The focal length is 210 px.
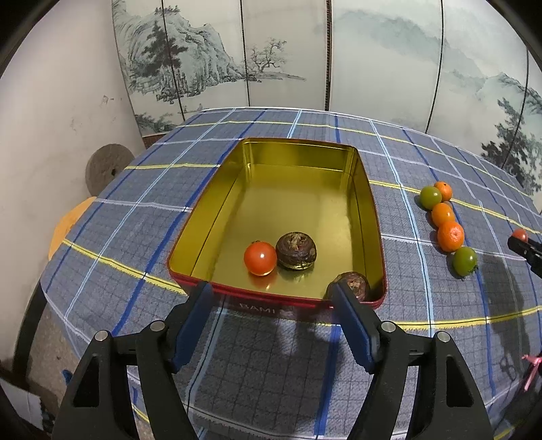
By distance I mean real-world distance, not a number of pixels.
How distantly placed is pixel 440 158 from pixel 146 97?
67.07 inches

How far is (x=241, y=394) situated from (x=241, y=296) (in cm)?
8.3

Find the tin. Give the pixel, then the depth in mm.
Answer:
(368, 217), 204 mm

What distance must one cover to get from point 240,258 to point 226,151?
24.6cm

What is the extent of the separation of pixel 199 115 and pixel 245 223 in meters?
0.522

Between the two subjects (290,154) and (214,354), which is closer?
(214,354)

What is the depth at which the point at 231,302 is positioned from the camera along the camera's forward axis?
0.519 feet

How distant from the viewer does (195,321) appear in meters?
0.083

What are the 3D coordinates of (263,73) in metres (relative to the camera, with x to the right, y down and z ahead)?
(-0.040, -0.805, 0.858)

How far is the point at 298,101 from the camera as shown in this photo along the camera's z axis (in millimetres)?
863

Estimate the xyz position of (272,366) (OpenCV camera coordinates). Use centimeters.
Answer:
(0.1, 11.2, 14.2)

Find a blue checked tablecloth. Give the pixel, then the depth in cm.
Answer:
(136, 190), 31.6 cm

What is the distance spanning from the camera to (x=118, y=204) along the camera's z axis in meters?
0.293

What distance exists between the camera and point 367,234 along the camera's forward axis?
0.204 meters

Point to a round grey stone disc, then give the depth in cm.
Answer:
(107,168), 111.8 cm

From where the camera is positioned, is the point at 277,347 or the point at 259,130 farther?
the point at 259,130

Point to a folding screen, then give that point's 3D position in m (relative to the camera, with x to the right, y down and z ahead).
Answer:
(271, 58), at (0.002, -0.837, 0.765)

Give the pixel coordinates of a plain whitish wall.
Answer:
(51,112)

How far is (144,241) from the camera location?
23.6 cm

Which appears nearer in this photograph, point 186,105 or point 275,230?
point 275,230

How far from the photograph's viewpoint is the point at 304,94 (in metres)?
0.821

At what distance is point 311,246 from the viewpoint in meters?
0.194
